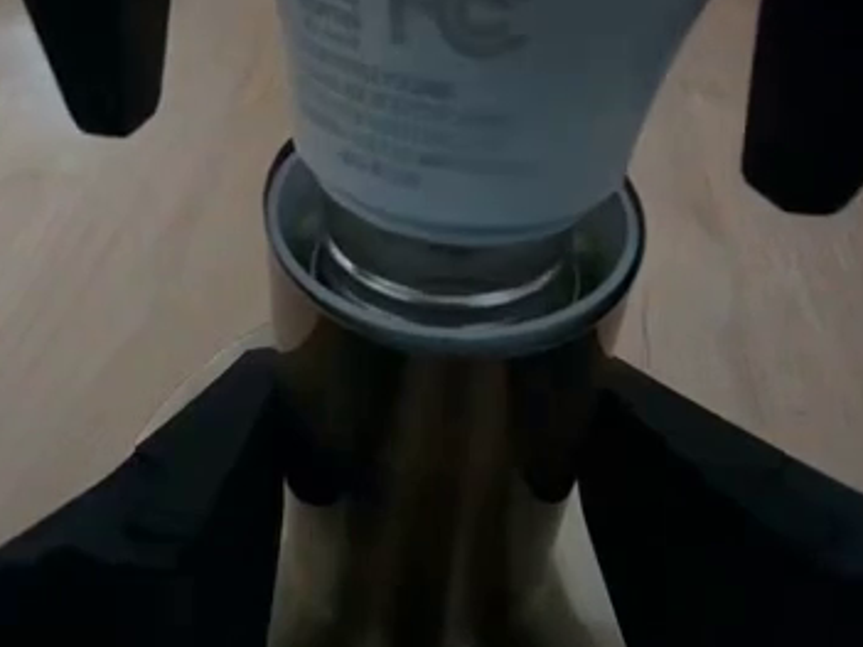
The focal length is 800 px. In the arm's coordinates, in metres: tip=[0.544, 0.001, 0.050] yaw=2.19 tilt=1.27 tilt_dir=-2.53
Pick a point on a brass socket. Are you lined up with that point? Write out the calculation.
Brass socket: pixel (443, 424)
Spot straight below the gripper: (412, 583)
Offset right in the image ≈ -0.002 m
Offset up in the image ≈ -0.023 m, after correcting for the viewing angle (in raw pixels, the point is above the landing spot)
Image right, in the arm's axes = (cos(yaw), sin(yaw)) = (cos(2.19), sin(2.19)) = (-0.580, 0.814)
Image up, in the arm's axes = (-sin(yaw), cos(yaw)) = (-0.814, -0.580)
Move = offset right · image right + offset up · image up = -0.002 · (-0.580, 0.814) + (-0.023) · (-0.814, -0.580) = (0.020, 0.012) m
New position = tip + move = (0.544, 0.001) + (0.020, 0.012) = (0.564, 0.013) m
Length of the move = √(0.020² + 0.012²) = 0.023 m
Lined up (within 0.02 m)? 0.023 ≥ 0.02, so no
